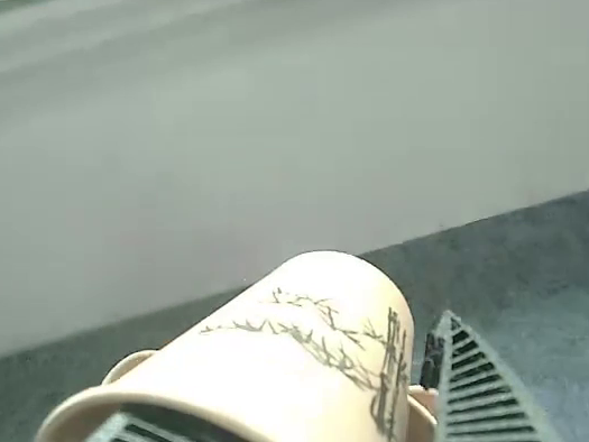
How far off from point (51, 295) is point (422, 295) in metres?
0.320

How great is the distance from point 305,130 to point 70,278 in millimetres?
240

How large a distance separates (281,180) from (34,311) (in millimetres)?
253

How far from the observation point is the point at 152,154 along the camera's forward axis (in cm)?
38.1

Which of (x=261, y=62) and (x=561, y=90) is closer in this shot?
(x=261, y=62)

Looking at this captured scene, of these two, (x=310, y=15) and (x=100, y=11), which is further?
(x=310, y=15)

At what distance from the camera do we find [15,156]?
37.0 centimetres

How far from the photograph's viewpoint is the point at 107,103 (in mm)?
354

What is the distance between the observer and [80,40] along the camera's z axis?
0.304 meters

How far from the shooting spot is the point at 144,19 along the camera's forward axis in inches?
11.82

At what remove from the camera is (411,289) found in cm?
42.0

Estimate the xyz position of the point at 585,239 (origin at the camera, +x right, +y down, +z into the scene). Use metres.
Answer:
(0.242, 0.015, 0.414)

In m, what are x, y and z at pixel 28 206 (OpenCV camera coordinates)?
(-0.203, -0.011, 0.396)

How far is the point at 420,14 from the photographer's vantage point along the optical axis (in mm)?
337

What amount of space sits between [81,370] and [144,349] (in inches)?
2.25

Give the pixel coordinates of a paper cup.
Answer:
(277, 360)

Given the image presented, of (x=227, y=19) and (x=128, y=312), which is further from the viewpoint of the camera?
(x=128, y=312)

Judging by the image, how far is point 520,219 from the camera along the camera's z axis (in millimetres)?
449
